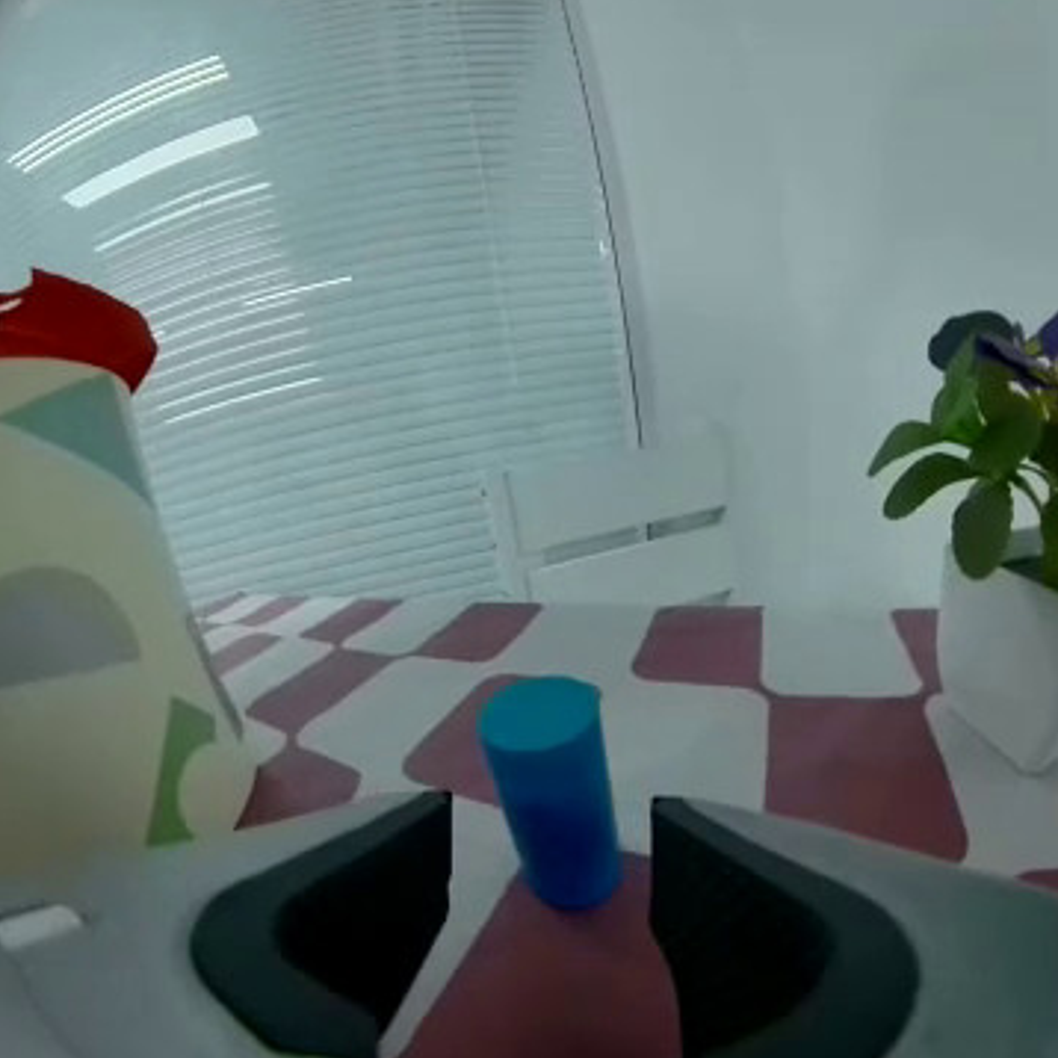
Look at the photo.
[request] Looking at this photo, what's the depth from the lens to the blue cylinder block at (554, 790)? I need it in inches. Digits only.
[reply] 3.6
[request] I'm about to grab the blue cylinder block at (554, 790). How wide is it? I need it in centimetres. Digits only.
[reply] 2.6
